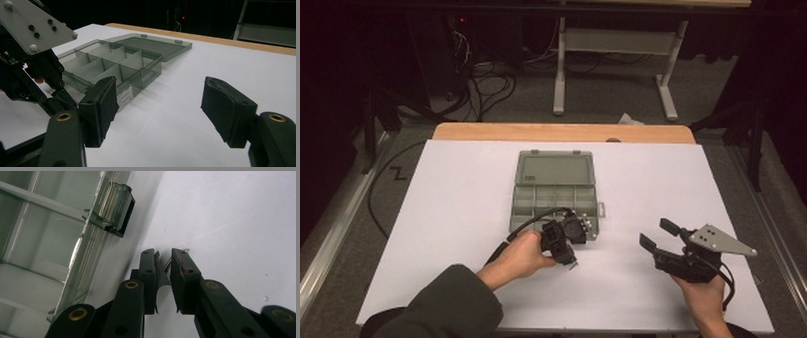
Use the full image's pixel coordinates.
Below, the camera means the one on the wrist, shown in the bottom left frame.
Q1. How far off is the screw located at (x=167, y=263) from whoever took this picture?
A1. approx. 3.9 in

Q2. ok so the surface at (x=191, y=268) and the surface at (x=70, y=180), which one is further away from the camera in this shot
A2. the surface at (x=70, y=180)

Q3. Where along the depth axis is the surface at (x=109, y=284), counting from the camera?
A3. approx. 4.3 in

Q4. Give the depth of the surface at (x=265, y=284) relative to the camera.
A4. approx. 4.4 in

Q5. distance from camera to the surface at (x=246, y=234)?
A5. approx. 4.4 in

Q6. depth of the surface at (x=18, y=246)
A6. approx. 4.2 in

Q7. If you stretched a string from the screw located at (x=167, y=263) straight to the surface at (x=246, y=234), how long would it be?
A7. approx. 2.5 in

